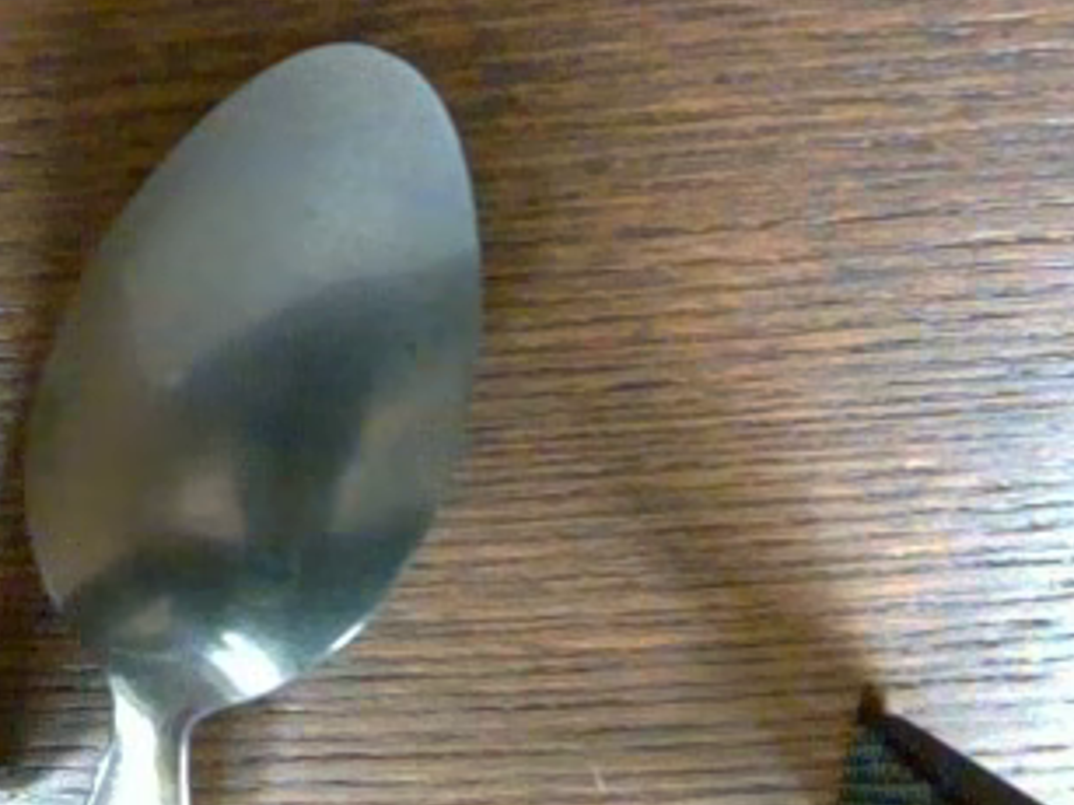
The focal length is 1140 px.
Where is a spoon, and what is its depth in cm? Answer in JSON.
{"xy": [264, 355], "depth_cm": 7.6}
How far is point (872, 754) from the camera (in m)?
0.09
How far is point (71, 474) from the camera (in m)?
0.08
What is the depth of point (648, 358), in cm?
8.4
